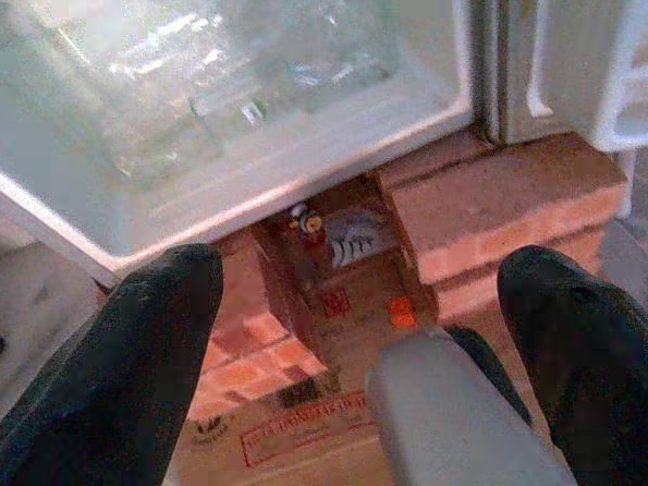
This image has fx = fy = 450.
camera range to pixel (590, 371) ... 6.6 cm
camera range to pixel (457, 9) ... 35.2 cm
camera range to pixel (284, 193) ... 42.7 cm
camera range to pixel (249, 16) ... 40.0 cm
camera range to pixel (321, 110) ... 43.9 cm
